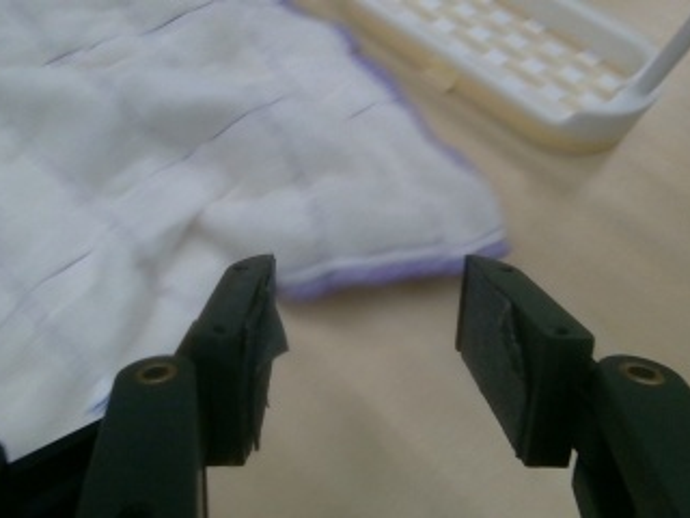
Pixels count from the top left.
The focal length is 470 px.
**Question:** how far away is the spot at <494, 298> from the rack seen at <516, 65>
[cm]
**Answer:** 17.7

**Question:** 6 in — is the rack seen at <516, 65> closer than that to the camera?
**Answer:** no

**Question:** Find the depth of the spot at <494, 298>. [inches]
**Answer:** 3.5

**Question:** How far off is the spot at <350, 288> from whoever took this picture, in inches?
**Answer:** 7.2

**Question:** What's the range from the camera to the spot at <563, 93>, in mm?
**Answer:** 219

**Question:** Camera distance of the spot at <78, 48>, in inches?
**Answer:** 9.0

